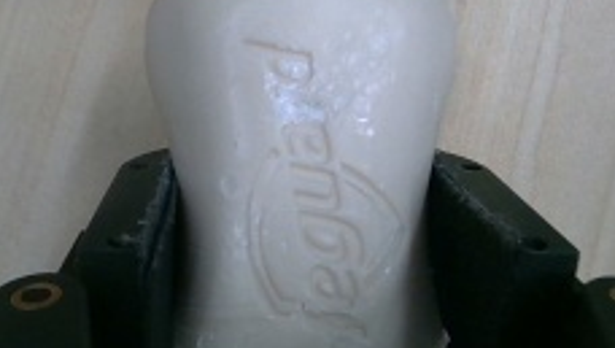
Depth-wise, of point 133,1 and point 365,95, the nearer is point 365,95.
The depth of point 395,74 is 8.6 centimetres.
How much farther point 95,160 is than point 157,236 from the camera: 5.4 centimetres.
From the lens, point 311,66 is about 8.3 centimetres away.
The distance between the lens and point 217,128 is 8.1 centimetres.
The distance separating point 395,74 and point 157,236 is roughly 4.1 centimetres.
